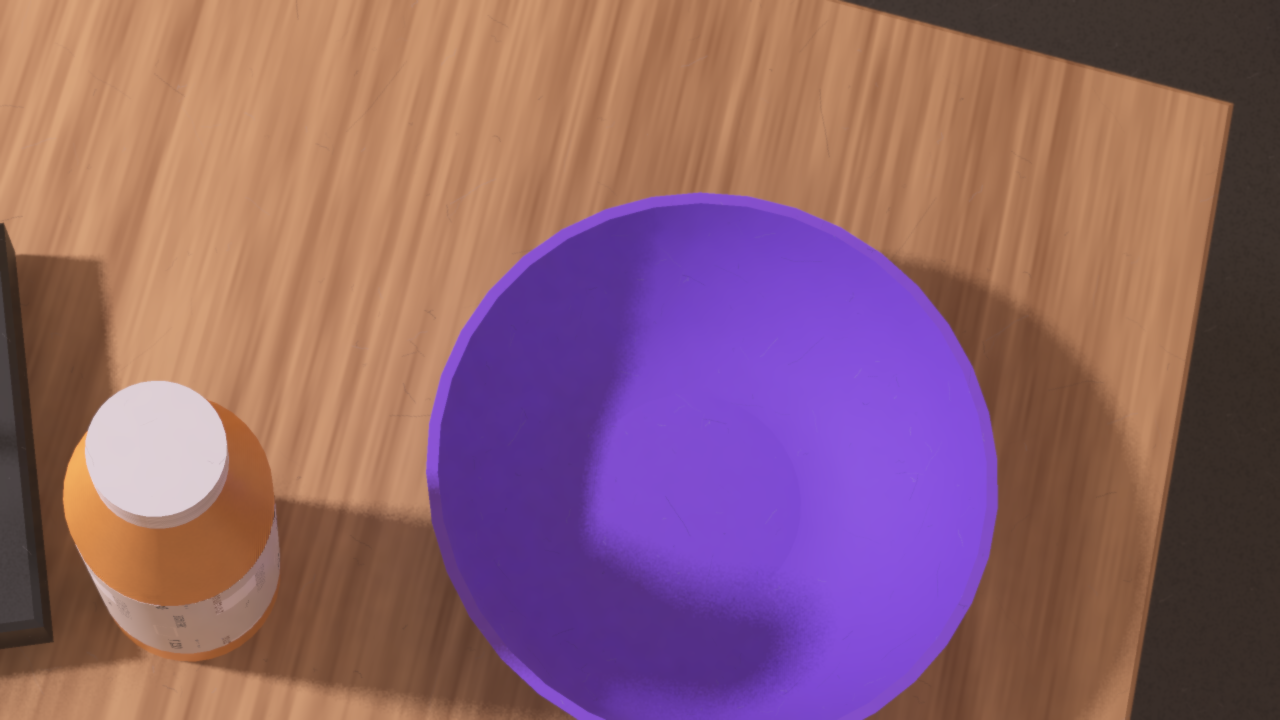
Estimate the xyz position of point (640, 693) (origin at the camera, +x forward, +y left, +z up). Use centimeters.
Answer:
(66.6, 0.0, -8.9)

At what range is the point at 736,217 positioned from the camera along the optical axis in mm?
681

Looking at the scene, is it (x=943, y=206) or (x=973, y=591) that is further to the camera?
(x=943, y=206)

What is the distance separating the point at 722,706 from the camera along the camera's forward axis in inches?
26.23

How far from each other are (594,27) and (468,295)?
0.091 meters

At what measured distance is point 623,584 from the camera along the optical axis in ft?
2.263

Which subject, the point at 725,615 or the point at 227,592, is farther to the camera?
the point at 725,615

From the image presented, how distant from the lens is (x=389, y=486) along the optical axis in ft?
2.274

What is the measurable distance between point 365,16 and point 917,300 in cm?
18.4

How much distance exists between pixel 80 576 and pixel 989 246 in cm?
27.6

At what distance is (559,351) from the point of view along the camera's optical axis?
2.271 feet

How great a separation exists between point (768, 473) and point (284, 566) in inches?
5.40

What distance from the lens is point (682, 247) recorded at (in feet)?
2.262

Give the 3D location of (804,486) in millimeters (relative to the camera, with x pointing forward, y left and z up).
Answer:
(703, -46, -36)

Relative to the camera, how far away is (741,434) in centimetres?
70.5

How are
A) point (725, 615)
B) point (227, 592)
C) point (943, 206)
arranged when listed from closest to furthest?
point (227, 592) → point (725, 615) → point (943, 206)

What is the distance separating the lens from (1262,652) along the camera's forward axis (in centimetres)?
166.7

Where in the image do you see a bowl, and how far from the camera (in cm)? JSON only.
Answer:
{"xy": [711, 467], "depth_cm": 70.2}
